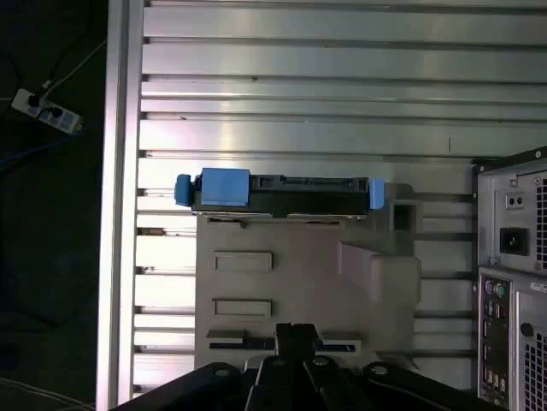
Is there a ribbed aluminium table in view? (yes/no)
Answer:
Yes
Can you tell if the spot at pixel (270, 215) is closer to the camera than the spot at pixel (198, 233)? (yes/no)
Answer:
Yes
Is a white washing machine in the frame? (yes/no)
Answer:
No
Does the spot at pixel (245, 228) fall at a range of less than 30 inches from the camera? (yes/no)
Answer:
Yes
